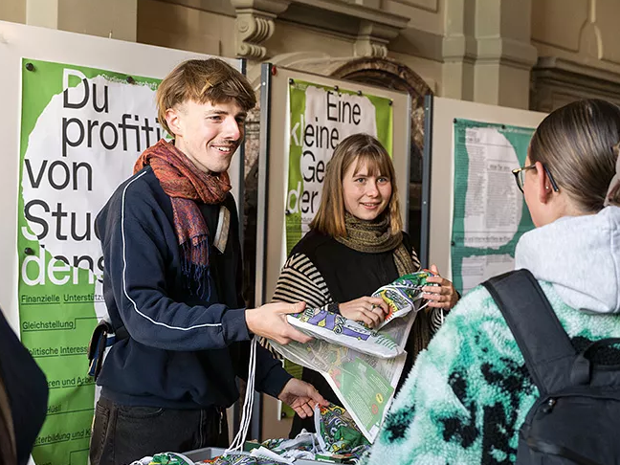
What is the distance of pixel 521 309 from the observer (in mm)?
1462

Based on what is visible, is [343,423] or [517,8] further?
[517,8]

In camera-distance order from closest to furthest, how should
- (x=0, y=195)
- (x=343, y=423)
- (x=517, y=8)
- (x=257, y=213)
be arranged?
(x=343, y=423), (x=0, y=195), (x=257, y=213), (x=517, y=8)

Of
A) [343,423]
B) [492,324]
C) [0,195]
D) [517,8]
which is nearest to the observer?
[492,324]

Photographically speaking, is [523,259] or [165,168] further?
[165,168]

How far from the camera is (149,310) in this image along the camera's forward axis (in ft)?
8.04

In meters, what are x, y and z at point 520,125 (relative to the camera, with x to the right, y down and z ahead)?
(1.06, -0.54, 5.75)

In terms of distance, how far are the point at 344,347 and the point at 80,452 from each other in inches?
51.6

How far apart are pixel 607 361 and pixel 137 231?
1.32 m

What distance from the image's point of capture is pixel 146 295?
97.3 inches

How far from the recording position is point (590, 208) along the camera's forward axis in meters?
1.63

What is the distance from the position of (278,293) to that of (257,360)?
29.4 inches

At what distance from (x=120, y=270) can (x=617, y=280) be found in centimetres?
134

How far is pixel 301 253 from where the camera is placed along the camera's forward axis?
143 inches

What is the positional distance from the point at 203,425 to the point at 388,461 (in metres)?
1.24

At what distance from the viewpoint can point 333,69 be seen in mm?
5729

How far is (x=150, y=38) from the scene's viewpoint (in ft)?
16.5

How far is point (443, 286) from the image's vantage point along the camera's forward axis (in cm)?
304

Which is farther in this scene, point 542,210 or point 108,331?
point 108,331

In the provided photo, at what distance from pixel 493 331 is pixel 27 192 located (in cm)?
216

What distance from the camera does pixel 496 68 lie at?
278 inches

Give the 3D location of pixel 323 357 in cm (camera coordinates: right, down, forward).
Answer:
(3, 28, 260)

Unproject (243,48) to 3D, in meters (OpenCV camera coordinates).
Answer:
(-0.31, -0.87, 5.44)
